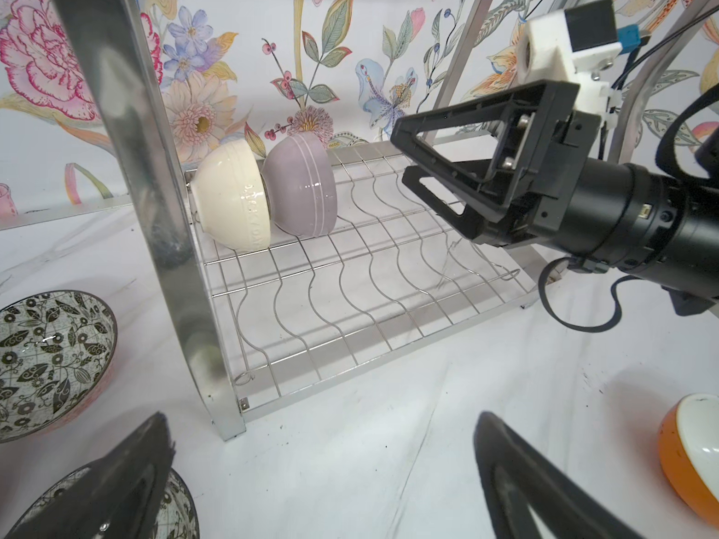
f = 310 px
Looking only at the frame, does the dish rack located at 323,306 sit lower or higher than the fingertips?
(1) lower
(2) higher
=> (2)
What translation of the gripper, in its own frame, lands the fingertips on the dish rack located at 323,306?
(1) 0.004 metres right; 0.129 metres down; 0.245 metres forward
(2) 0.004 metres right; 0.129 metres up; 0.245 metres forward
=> (1)
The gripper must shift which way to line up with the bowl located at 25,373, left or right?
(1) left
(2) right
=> (1)
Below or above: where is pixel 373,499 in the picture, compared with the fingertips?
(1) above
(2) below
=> (2)
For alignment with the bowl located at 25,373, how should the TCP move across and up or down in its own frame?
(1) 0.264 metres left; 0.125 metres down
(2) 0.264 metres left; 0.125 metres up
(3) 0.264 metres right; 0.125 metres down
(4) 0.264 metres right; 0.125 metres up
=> (1)
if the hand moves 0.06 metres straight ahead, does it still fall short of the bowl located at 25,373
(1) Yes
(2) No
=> (1)
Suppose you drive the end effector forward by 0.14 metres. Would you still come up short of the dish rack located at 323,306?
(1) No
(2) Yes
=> (2)
